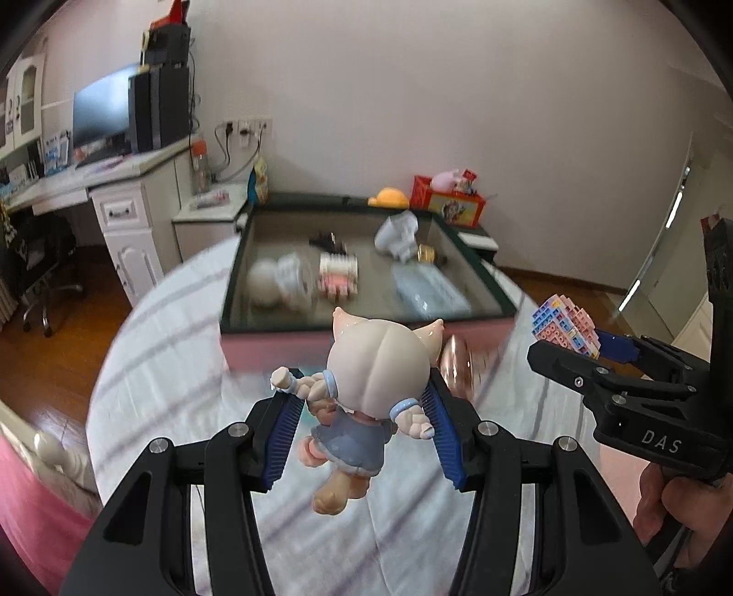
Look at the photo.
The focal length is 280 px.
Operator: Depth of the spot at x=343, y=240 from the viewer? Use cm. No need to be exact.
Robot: 41 centimetres.
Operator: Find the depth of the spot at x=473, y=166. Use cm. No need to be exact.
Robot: 130 centimetres.
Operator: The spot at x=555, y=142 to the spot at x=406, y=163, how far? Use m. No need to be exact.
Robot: 0.96 metres.
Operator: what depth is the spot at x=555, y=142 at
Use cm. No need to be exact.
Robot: 117 centimetres.
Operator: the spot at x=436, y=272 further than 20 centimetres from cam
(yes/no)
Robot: Yes.
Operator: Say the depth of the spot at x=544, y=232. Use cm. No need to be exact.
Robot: 158 centimetres.
